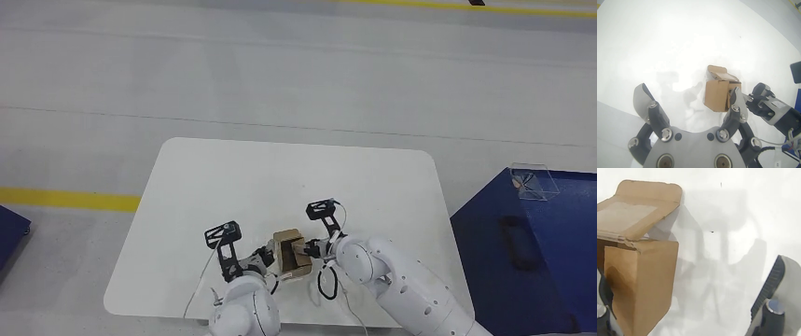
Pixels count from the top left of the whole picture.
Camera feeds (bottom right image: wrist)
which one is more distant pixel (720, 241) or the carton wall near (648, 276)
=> pixel (720, 241)
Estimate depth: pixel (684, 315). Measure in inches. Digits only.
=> 7.3
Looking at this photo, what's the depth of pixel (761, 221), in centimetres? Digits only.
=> 16.2
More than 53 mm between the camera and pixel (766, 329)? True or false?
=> true
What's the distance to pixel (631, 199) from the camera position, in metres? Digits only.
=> 0.166
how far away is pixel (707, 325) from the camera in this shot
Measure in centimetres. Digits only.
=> 18.1
